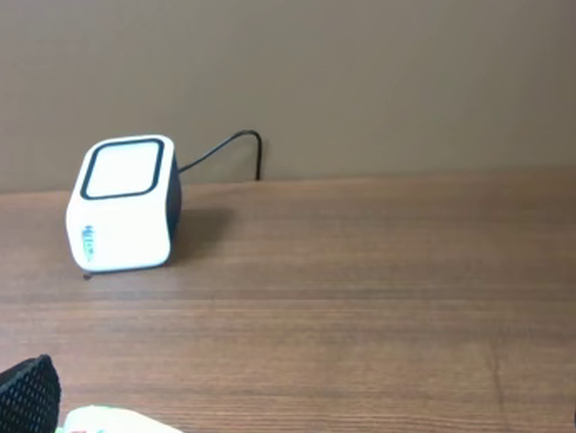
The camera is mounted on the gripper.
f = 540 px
<question>the white barcode scanner less than 20 cm from the end effector fingertips
Reply YES or NO.</question>
<answer>NO</answer>
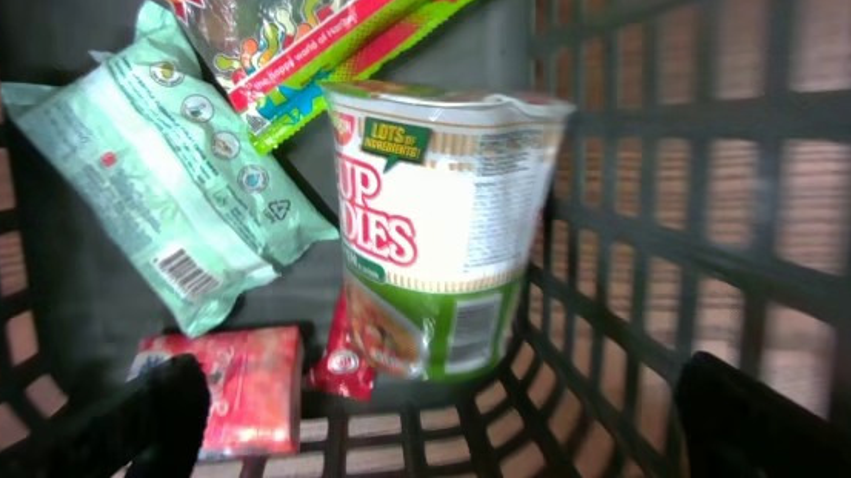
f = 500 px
<question>the red packet at [251, 357] less than 35 cm from the end effector fingertips
Reply YES or NO.</question>
<answer>YES</answer>
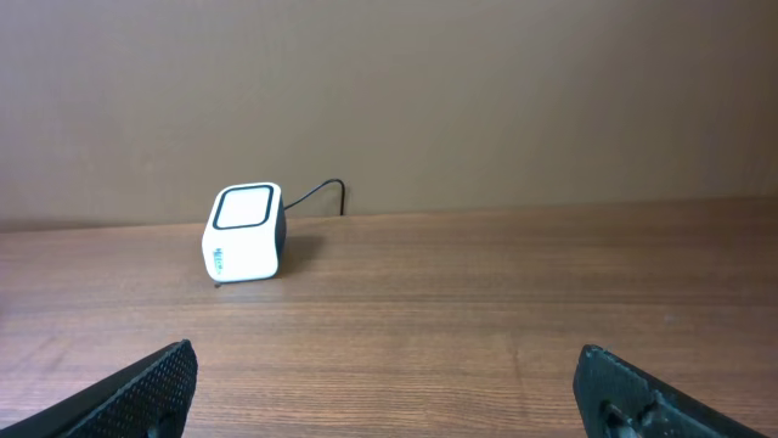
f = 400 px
<question>the white barcode scanner less than 19 cm from the end effector fingertips
Reply YES or NO.</question>
<answer>NO</answer>
